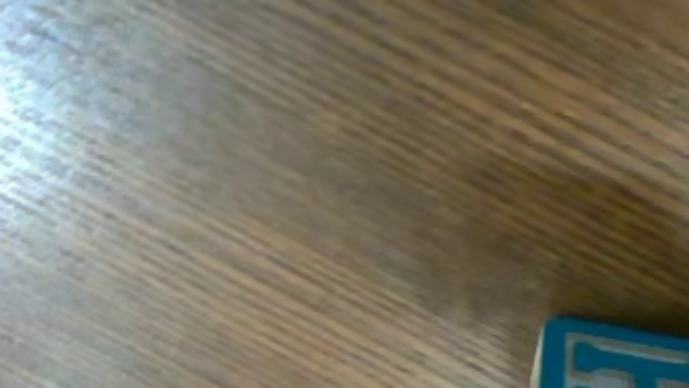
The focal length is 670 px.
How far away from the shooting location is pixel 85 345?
0.13 metres

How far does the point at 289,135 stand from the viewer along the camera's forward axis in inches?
4.09

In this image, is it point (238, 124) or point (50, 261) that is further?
point (50, 261)

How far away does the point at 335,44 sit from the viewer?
0.317ft

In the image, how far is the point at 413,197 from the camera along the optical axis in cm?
10.1

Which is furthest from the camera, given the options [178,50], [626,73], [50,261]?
[50,261]

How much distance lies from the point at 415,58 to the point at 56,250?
7.5 cm

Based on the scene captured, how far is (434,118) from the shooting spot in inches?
3.76

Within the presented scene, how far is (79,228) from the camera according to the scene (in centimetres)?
12.3

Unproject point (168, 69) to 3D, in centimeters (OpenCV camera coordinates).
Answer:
(-2.6, -1.9, 10.7)

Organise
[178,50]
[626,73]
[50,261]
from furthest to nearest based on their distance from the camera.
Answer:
[50,261]
[178,50]
[626,73]

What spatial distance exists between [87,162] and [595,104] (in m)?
0.08

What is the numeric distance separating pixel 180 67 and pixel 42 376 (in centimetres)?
7.4

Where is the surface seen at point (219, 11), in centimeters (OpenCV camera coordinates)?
(-1.7, -2.6, 10.1)

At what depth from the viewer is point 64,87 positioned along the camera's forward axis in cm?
11.4

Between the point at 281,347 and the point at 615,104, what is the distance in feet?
0.23

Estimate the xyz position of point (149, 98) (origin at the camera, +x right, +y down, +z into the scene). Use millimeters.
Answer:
(-29, -15, 109)

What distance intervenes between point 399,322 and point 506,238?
24 millimetres

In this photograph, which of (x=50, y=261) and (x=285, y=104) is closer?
(x=285, y=104)

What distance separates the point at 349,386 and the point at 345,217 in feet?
0.11

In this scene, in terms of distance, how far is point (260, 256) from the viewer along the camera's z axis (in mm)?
114

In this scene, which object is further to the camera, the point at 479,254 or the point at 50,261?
the point at 50,261

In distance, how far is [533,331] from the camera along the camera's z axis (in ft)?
0.34
